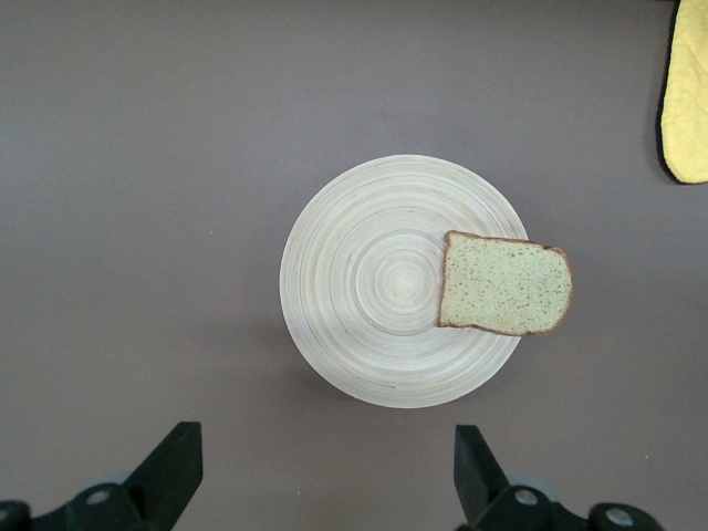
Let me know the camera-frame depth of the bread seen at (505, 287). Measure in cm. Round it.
~48 cm.

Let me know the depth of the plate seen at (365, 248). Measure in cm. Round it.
~52 cm.

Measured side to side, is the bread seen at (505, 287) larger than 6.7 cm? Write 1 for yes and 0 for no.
1

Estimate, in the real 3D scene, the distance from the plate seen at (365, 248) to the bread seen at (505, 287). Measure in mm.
~168 mm.

